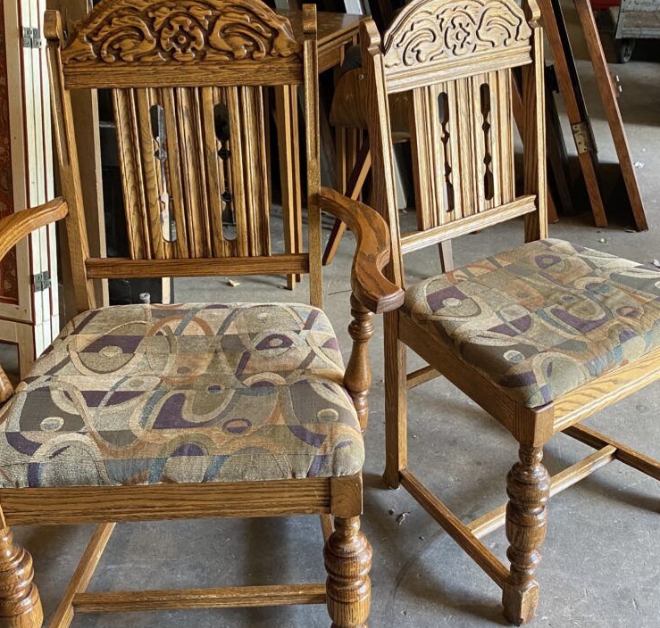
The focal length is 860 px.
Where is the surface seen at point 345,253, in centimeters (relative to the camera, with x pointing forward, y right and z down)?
(345, 6, -24)

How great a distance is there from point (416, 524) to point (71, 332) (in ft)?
2.91

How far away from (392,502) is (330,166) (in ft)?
6.82

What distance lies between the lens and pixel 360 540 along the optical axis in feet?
4.55

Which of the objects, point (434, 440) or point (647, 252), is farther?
point (647, 252)

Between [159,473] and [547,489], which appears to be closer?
[159,473]

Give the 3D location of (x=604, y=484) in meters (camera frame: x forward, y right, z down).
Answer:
(2.08, 0.67, 0.42)

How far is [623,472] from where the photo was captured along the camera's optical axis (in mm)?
2122

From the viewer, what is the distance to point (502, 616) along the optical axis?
1.69 m

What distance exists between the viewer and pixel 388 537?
75.5 inches

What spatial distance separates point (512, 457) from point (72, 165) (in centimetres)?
129

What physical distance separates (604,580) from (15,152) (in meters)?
1.85

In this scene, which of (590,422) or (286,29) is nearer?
(286,29)

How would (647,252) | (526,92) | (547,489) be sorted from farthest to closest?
(647,252) → (526,92) → (547,489)

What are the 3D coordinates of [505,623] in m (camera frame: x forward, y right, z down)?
(1.67, 0.35, 0.61)

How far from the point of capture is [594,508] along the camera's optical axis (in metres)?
1.99

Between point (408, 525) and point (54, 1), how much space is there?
1819 millimetres

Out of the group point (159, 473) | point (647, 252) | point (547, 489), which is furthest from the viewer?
point (647, 252)

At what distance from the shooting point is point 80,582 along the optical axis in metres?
1.66

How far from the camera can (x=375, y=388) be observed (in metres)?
2.52

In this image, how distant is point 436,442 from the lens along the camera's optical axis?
2259 millimetres

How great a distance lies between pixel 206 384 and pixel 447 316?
19.7 inches

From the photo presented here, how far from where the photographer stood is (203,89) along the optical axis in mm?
1707
